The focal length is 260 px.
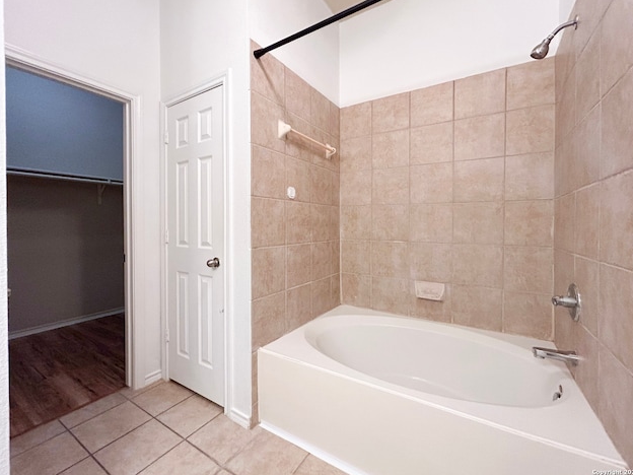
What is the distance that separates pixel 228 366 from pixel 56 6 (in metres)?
2.17

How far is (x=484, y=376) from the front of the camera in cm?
149

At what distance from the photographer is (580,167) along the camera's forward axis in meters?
1.07

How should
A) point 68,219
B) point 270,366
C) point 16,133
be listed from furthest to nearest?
point 68,219
point 16,133
point 270,366

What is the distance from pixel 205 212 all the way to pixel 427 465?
1.64 metres

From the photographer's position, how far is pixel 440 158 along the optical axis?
1759 mm

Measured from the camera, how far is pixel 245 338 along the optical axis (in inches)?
56.2

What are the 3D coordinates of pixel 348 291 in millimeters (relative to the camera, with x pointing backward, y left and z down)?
(-2175, -267, 456)

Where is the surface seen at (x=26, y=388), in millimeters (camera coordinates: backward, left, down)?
(-1719, 1928, 1005)

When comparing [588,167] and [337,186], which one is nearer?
[588,167]

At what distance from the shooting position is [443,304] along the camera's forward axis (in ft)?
5.87

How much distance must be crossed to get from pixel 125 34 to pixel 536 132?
2.57 metres

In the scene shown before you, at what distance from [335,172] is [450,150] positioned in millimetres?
826

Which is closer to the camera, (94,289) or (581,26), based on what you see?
(581,26)

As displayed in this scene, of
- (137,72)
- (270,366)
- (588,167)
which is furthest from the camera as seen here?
(137,72)

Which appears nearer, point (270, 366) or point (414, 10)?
point (270, 366)

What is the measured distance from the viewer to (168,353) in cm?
184

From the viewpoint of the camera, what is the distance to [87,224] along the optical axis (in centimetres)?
297

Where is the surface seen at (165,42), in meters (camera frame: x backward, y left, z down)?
(-1.79, 1.03, -1.33)

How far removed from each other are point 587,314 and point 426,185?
108 centimetres

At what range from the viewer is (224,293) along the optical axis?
1495mm

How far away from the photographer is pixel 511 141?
61.4 inches

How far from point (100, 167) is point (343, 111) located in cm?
277
